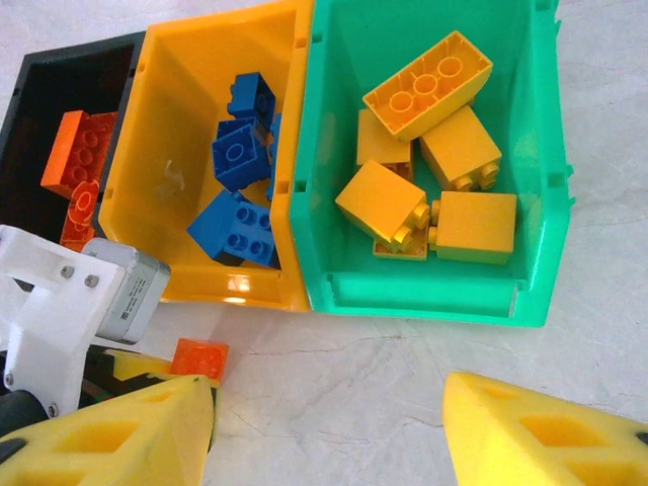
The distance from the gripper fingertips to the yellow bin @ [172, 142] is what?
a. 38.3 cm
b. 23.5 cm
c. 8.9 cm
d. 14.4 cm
b

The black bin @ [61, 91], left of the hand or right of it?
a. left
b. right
a

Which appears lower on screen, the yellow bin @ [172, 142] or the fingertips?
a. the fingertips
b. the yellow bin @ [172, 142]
a

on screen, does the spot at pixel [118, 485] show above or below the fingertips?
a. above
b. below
b

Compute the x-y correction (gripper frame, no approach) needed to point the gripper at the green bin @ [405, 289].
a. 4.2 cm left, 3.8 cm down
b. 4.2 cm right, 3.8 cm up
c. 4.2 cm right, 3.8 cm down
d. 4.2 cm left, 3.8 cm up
c

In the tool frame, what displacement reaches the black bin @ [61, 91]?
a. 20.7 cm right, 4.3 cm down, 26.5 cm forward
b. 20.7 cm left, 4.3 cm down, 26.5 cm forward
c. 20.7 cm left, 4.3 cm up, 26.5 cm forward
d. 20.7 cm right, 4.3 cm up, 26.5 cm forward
c

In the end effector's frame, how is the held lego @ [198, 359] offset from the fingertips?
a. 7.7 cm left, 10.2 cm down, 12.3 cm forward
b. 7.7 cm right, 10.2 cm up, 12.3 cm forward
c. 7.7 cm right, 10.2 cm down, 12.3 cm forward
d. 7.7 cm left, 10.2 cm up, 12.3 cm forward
a

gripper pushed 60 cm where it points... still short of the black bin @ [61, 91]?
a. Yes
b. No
b

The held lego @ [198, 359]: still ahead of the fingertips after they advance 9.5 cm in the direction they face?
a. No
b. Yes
b

